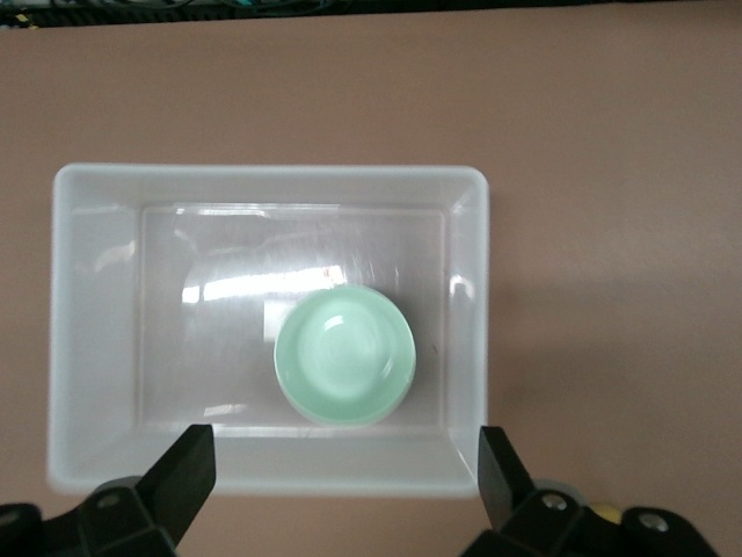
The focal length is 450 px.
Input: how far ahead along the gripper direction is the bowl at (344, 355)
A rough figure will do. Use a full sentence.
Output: Only counting the approach direction, the bowl is forward of the fingertip plane by 26 cm.
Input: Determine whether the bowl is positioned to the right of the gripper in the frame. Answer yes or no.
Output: No.
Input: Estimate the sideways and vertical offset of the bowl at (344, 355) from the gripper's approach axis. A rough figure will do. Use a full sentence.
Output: To center the bowl at (344, 355) on the tool axis, the gripper moves 2 cm left and 3 cm down.
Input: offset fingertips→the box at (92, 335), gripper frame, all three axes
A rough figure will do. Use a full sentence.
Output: The displacement from the fingertips to the box in the end-effector frame is 22 cm left, 0 cm up and 20 cm forward.
